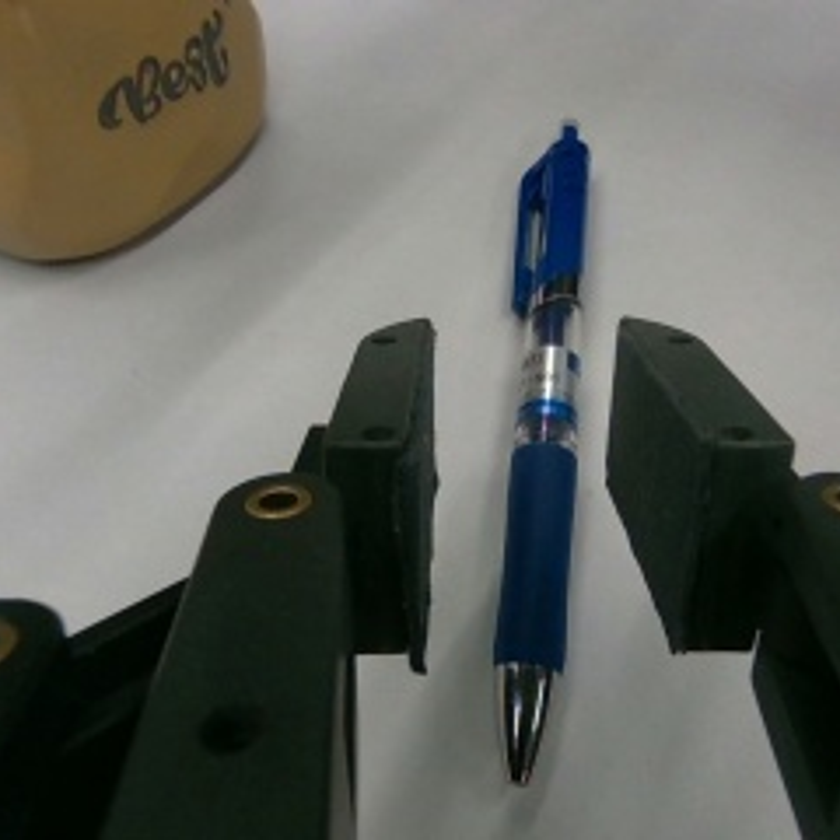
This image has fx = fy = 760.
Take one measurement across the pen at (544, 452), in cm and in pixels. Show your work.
Real span ~ 1.1 cm
Opposite edges: (511, 451), (574, 454)
Span in pixels = sqrt((574 - 511)**2 + (454 - 451)**2) = 63 px
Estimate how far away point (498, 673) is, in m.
0.117
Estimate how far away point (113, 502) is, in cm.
13.5
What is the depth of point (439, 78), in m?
0.206
